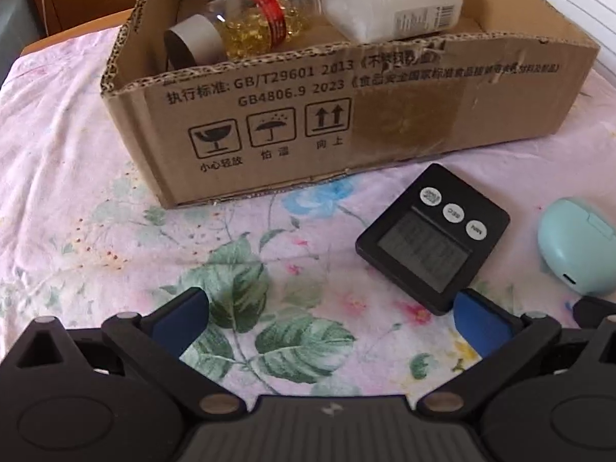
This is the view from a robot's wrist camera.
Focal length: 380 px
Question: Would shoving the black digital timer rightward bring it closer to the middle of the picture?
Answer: no

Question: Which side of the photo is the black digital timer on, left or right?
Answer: right

